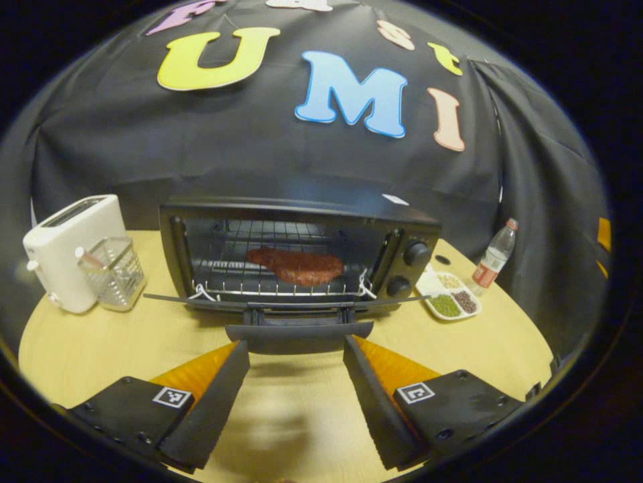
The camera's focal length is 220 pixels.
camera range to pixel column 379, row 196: 13.0 in
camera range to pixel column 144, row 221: 18.1 in
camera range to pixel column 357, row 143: 21.7 in
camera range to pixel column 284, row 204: 8.4 in
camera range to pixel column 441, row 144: 24.4 in
